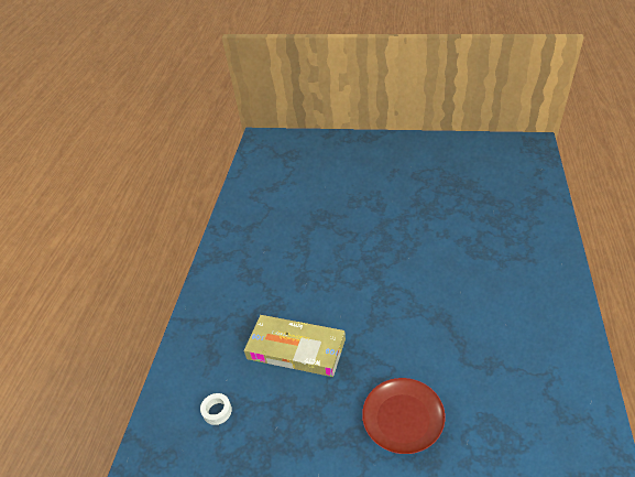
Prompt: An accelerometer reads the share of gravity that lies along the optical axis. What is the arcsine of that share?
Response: 44 deg

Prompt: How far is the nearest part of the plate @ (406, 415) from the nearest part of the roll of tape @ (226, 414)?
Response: 23 centimetres

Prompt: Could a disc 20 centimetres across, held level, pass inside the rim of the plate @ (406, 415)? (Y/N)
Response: N

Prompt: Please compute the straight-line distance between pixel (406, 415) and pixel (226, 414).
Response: 31 centimetres

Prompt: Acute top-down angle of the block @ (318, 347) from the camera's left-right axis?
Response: 17 deg

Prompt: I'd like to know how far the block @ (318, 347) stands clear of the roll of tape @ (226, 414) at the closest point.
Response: 9 centimetres

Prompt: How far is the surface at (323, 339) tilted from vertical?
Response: 90 deg

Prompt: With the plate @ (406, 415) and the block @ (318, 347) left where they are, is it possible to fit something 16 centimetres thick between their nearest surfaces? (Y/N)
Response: N

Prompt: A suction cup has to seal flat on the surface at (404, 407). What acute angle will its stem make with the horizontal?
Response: 90 deg

